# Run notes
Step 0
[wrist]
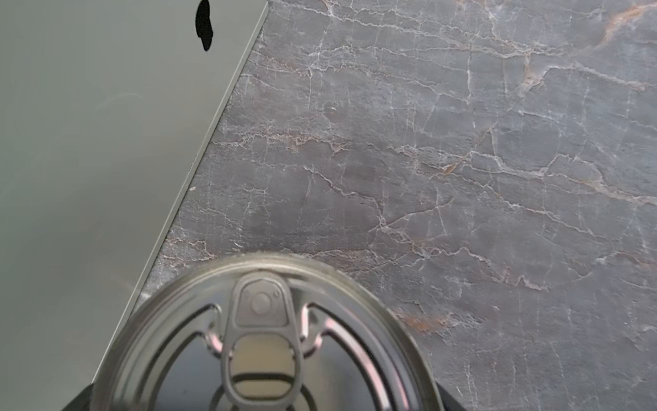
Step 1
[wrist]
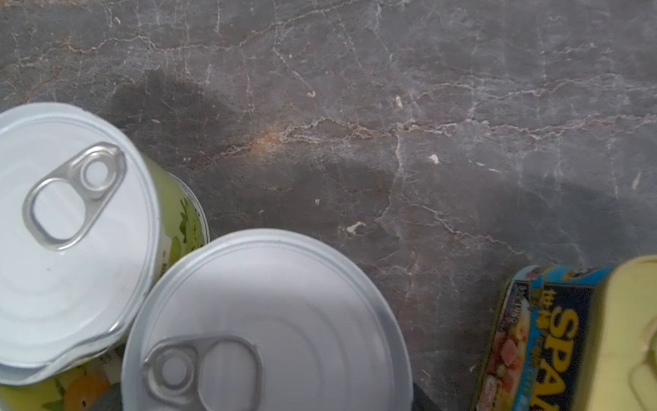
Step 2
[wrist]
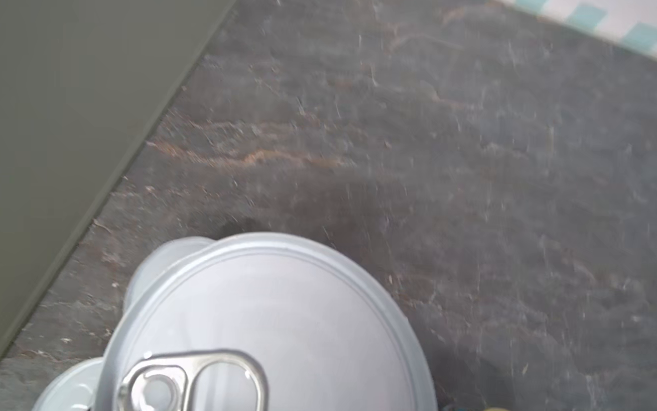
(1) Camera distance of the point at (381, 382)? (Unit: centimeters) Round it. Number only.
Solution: 8
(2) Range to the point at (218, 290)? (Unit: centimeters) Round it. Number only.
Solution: 8
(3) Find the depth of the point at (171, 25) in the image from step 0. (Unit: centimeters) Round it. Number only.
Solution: 12
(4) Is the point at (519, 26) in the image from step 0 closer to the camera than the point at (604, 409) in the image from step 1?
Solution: No
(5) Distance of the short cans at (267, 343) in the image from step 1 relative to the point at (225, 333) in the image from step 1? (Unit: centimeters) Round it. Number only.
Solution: 1
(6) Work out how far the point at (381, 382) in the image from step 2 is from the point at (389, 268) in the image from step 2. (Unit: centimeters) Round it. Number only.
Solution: 21
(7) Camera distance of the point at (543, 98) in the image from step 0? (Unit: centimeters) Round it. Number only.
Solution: 25
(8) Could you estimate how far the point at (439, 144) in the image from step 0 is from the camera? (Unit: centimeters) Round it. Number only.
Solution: 23
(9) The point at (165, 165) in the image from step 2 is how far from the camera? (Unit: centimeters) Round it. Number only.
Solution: 28
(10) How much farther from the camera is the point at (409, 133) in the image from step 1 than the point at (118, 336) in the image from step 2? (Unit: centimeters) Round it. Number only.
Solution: 10
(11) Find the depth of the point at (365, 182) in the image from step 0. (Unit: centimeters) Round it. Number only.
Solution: 22
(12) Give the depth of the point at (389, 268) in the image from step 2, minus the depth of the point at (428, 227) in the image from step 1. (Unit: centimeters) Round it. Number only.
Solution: 12
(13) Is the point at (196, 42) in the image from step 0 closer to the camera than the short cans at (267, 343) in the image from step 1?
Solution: No
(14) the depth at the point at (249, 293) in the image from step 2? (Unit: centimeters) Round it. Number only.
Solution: 8
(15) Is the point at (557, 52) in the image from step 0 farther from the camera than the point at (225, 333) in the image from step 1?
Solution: Yes
